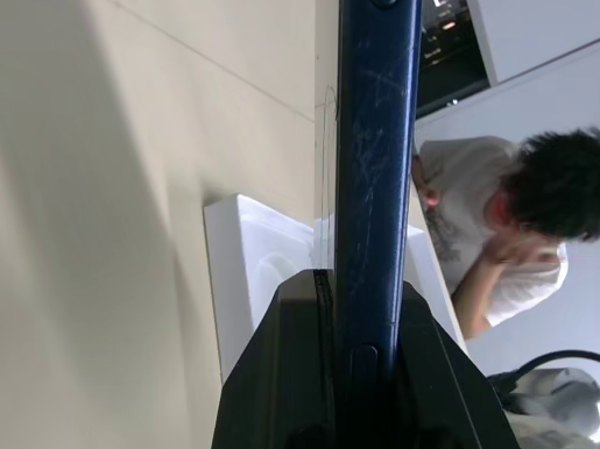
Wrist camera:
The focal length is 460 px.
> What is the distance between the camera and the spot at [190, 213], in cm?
24.1 cm
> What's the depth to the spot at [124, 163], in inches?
8.3 in
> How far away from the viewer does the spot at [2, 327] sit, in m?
0.140 m
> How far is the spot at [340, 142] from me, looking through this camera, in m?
0.063 m
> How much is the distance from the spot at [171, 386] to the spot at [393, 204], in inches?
6.3 in
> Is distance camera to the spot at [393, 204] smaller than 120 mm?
Yes
